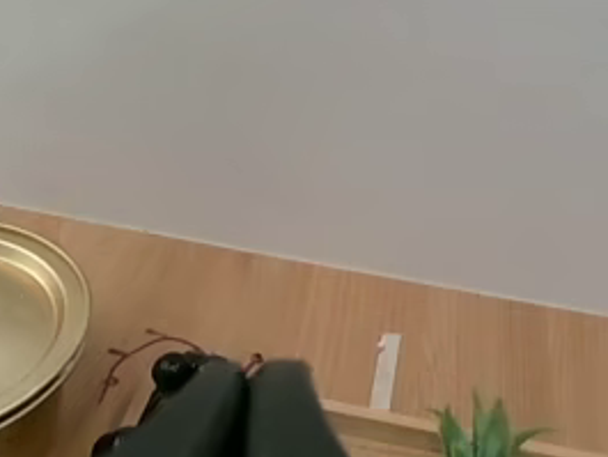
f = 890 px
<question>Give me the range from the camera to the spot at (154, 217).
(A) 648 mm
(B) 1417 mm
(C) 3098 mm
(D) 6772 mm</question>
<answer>(A)</answer>
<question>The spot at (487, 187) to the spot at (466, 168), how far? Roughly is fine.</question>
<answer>19 mm.</answer>
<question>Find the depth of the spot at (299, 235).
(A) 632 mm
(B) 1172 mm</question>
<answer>(A)</answer>
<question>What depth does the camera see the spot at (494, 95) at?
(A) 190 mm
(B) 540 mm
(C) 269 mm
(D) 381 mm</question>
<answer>(B)</answer>
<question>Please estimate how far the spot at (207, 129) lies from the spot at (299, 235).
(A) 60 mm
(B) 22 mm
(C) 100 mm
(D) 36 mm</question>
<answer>(C)</answer>
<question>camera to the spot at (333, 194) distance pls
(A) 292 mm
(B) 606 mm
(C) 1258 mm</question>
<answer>(B)</answer>
